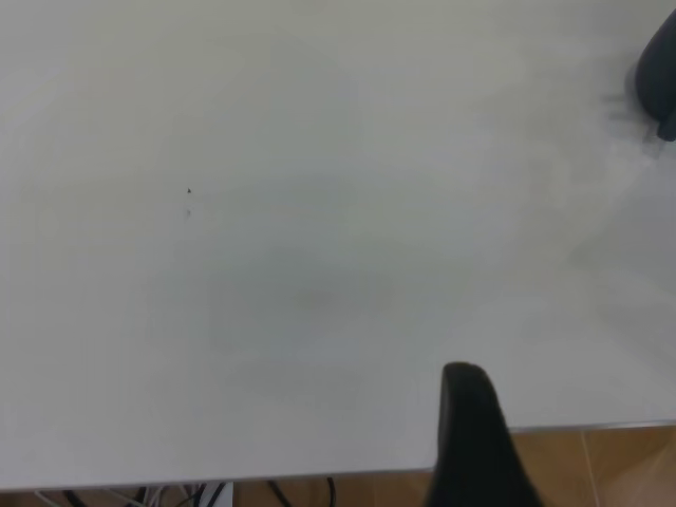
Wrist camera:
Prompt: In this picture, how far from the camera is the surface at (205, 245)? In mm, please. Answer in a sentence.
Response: The distance between the lens and the surface at (205, 245) is 529 mm.

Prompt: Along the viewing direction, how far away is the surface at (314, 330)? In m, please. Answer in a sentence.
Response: The surface at (314, 330) lies at roughly 0.498 m from the camera.

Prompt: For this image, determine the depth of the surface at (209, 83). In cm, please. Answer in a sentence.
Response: Measured from the camera, the surface at (209, 83) is 60.2 cm away.

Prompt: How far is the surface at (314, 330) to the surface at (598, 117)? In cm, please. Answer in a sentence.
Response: The real-world distance between the surface at (314, 330) and the surface at (598, 117) is approximately 32.4 cm.

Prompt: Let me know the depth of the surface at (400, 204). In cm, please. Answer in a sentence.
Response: The distance from the camera to the surface at (400, 204) is 54.8 cm.

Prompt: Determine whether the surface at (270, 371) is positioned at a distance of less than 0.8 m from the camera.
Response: yes

